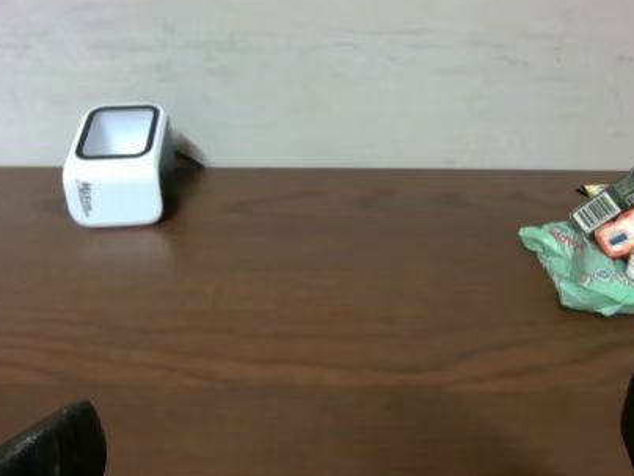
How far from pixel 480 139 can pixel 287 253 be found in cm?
28.2

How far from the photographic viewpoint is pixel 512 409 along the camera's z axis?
0.975 feet

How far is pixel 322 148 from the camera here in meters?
0.603

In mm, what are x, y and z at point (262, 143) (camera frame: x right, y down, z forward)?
(-62, -111, 607)

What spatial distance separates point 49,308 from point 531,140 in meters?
0.516

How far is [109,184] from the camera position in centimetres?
47.7

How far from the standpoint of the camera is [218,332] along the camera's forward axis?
0.368 meters

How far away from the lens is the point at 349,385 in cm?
31.9

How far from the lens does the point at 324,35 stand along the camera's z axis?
0.539 meters

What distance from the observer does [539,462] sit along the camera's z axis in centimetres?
26.5

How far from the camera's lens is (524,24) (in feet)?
1.695

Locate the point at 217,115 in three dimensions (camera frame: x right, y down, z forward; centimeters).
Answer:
(-11.3, -14.0, 59.3)

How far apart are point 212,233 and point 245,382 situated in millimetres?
197

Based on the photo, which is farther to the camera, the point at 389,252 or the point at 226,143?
the point at 226,143

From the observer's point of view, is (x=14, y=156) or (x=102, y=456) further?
(x=14, y=156)

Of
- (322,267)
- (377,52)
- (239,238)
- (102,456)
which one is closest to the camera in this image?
(102,456)

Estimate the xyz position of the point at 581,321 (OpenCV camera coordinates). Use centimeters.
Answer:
(19.5, 6.1, 36.2)

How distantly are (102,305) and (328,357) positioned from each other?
185mm

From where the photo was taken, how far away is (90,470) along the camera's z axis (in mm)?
87

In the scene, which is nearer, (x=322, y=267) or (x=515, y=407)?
(x=515, y=407)

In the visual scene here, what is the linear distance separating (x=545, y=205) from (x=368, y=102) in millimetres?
222

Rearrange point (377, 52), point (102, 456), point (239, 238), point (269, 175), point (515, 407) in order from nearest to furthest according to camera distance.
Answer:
point (102, 456)
point (515, 407)
point (239, 238)
point (377, 52)
point (269, 175)

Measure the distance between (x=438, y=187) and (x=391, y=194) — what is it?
5.5 cm
